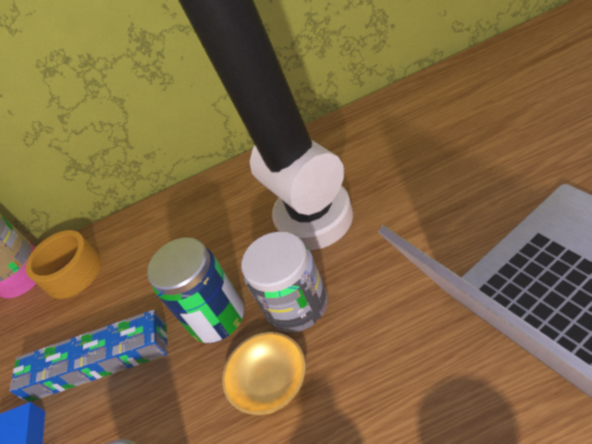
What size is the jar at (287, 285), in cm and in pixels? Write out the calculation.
Actual span ≈ 11.8 cm
Edge pixels: (263, 237), (307, 326)
Apparent span = √((307 - 263)² + (326 - 237)²) = 99 px
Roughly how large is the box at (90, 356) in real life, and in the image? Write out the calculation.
Actual span ≈ 19.8 cm
Edge pixels: (11, 384), (166, 330)
Apparent span = √((166 - 11)² + (384 - 330)²) = 164 px
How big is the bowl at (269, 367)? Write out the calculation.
Actual span ≈ 9.5 cm
Edge pixels: (233, 405), (295, 342)
Apparent span = √((295 - 233)² + (405 - 342)²) = 88 px
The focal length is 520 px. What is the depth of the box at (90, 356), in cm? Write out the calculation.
Depth = focal length · actual span / apparent span = 520 · 19.8 / 164 = 62.8 cm
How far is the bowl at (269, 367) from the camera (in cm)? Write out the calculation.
Depth = focal length · actual span / apparent span = 520 · 9.5 / 88 = 56.1 cm
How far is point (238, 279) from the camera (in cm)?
70.3
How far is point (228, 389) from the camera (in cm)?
57.4
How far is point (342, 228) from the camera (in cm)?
69.1
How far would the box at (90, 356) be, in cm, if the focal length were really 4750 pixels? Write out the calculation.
Depth = focal length · actual span / apparent span = 4750 · 19.8 / 164 = 573.5 cm
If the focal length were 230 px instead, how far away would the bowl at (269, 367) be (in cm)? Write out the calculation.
Depth = focal length · actual span / apparent span = 230 · 9.5 / 88 = 24.8 cm
